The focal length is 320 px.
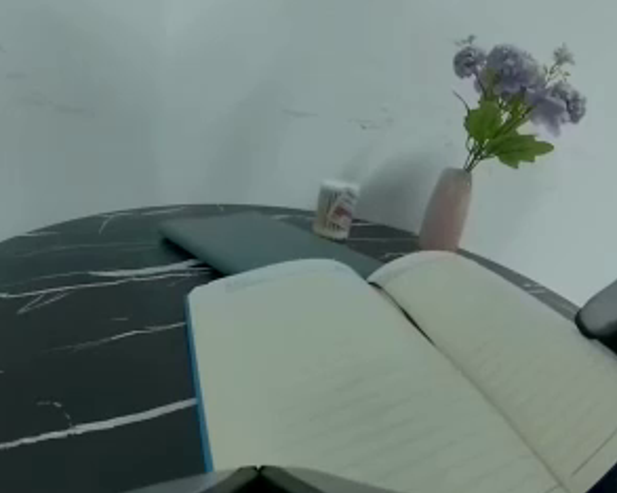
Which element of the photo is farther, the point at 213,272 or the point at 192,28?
the point at 192,28

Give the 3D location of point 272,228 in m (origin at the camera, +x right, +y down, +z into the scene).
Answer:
(-0.044, -0.023, 0.395)

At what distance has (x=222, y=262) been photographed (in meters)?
0.277

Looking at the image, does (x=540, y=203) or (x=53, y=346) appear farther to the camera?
(x=540, y=203)

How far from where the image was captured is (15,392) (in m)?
0.109

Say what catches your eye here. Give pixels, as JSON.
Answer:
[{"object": "notebook", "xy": [394, 382]}]

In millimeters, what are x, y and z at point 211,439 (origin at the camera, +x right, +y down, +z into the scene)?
(-39, 79, 111)

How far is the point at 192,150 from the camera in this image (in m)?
0.636

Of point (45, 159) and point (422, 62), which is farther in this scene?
point (422, 62)

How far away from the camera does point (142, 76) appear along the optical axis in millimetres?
521

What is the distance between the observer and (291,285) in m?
0.220

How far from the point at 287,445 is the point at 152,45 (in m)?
0.686

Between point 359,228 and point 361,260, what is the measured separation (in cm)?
22.9

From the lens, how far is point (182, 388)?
143 millimetres

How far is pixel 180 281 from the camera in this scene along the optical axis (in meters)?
0.258

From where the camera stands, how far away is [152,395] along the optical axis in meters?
0.134

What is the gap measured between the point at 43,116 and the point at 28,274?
0.797 feet

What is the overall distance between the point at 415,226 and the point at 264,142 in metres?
0.334
